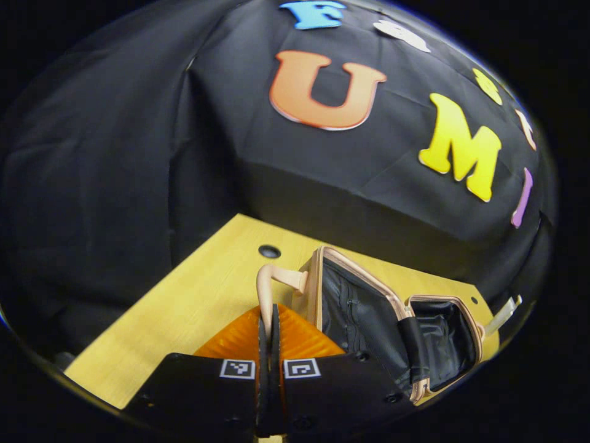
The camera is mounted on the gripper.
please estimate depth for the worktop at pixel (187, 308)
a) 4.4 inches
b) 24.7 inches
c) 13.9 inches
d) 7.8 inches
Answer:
d) 7.8 inches
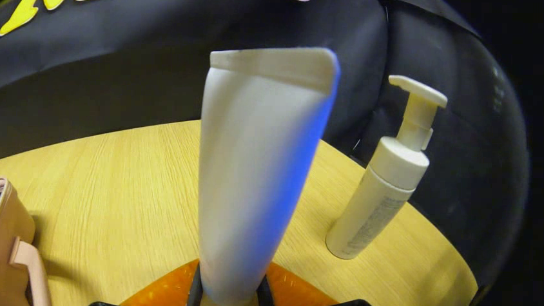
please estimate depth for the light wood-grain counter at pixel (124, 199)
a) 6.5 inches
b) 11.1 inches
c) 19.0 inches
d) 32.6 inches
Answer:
a) 6.5 inches
